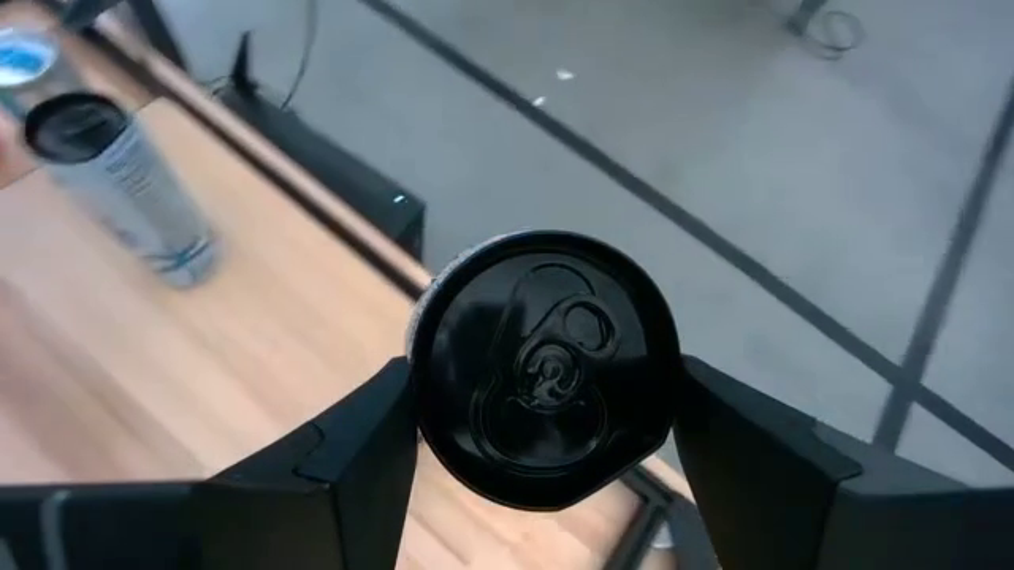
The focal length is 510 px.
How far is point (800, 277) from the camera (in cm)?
172.2
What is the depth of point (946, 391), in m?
1.62
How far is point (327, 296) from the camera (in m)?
0.45
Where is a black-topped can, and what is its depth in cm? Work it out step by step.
Pixel: (544, 342)
Endpoints: (524, 234), (568, 504)
Span in pixels = √((568 - 524)² + (504 - 234)²) = 274 px
Real span ≈ 5.6 cm
Distance from the camera = focal length × real span / span in pixels = 510 × 5.6 / 274 = 10.4 cm
